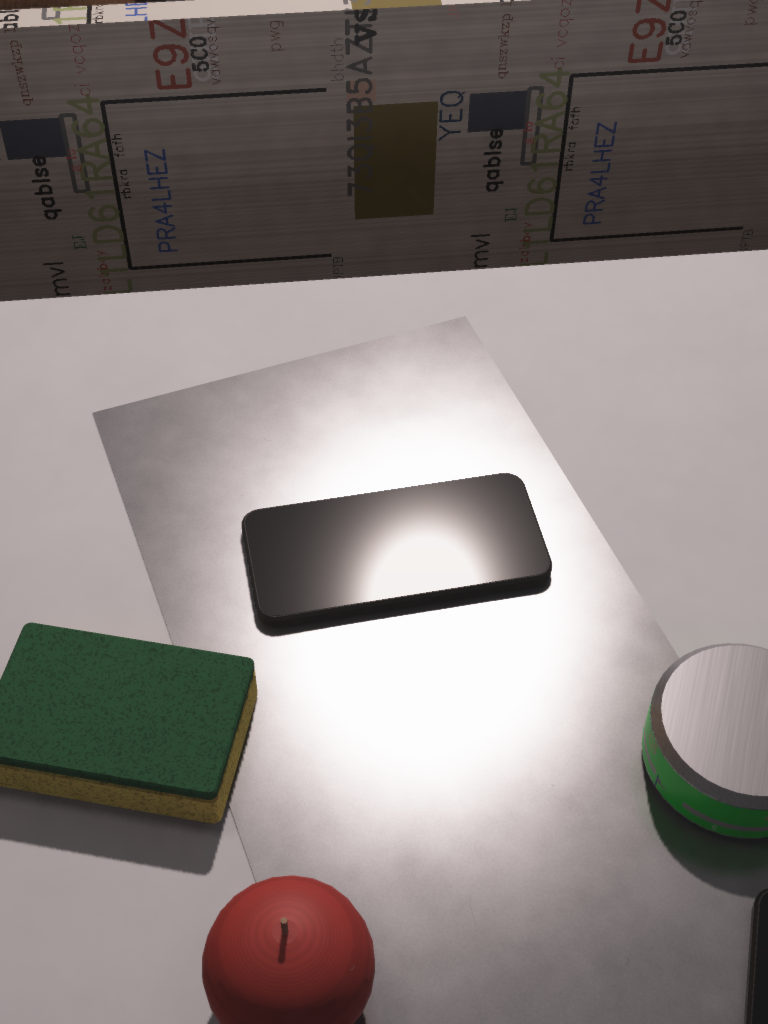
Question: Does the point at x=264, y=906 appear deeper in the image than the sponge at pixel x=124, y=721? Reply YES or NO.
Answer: NO.

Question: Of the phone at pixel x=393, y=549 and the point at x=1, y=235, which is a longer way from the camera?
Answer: The point at x=1, y=235.

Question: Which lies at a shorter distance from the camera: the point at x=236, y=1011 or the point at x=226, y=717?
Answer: The point at x=236, y=1011.

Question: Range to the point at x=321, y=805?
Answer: 24.5 in.

